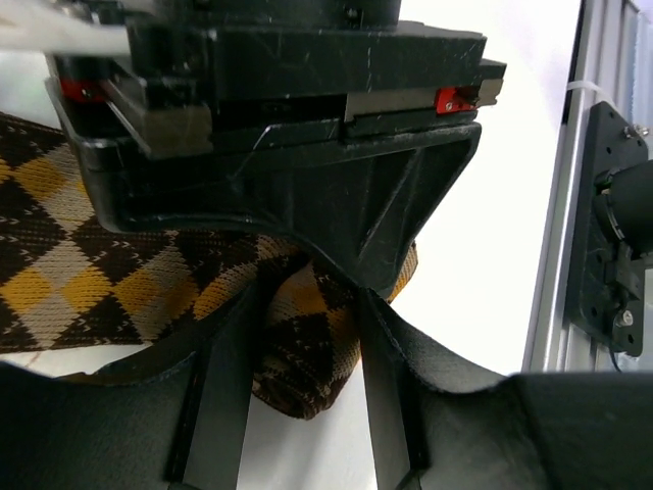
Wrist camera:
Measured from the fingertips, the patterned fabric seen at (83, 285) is 76 millimetres away.
